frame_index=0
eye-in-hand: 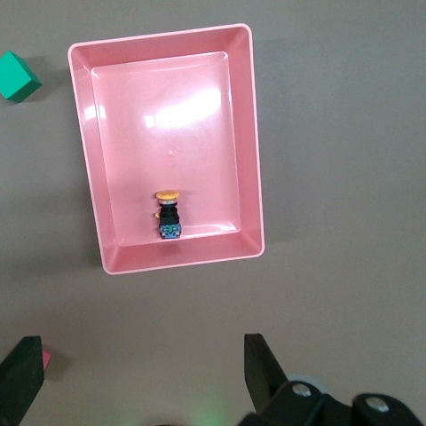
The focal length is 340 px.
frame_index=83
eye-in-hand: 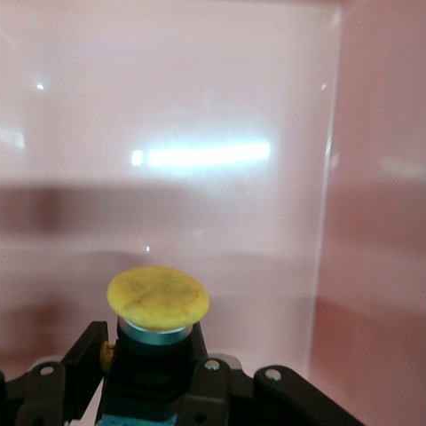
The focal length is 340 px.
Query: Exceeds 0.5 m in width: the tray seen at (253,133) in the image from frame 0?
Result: No
